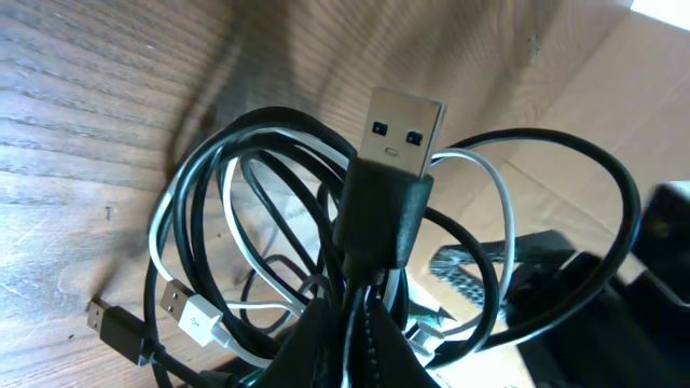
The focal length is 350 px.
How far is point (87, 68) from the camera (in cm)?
9.7
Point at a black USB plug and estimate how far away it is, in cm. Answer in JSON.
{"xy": [389, 183], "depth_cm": 9.2}
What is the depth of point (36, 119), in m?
0.095
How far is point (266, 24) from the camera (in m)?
0.129
